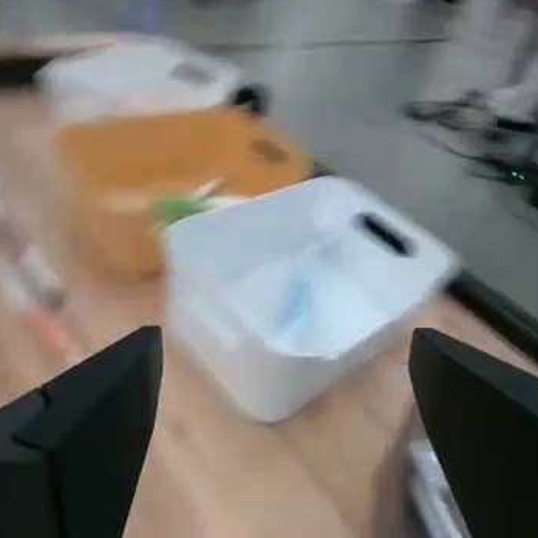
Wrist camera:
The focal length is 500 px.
Prompt: In gripper-forward terms, how far away is the white bin at (303, 316) from the tips? Roughly is fine.
Response: Approx. 27 cm.

Prompt: Work out how far left or right the orange bin at (163, 177) is from the claw. Roughly is fine.
Response: 9 cm left.

Prompt: sideways offset the white bin at (303, 316) vs gripper
Roughly is fine.
Response: 4 cm right.

Prompt: How far does the hand have to reach forward to get level with the orange bin at (163, 177)? Roughly is fine.
Response: Approx. 43 cm.

